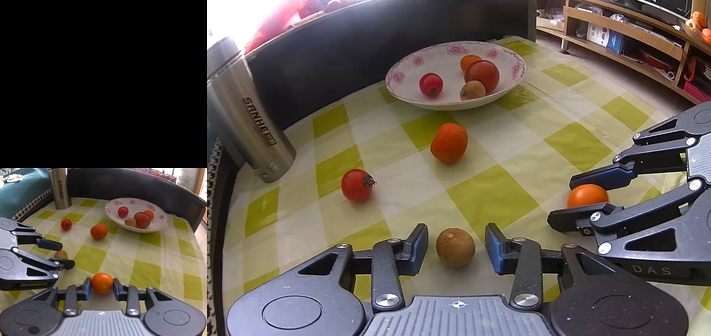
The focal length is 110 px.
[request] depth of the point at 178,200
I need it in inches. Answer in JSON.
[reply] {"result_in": 10.7}
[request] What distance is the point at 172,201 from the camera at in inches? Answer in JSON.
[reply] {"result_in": 11.3}
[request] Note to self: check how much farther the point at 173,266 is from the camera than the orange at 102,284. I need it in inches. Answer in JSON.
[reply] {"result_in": 2.4}
